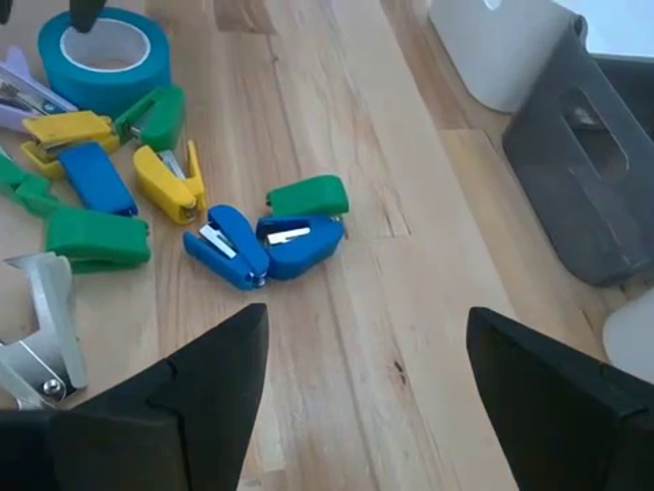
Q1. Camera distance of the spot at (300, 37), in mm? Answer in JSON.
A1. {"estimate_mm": 304}

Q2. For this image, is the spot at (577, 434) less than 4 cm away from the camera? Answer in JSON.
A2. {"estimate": false}

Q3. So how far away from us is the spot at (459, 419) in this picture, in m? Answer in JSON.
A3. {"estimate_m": 0.195}

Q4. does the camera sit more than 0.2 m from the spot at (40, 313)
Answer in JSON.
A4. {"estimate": false}

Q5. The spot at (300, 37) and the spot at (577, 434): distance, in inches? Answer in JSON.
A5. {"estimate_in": 11.8}

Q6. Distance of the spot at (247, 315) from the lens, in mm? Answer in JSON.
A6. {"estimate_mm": 98}

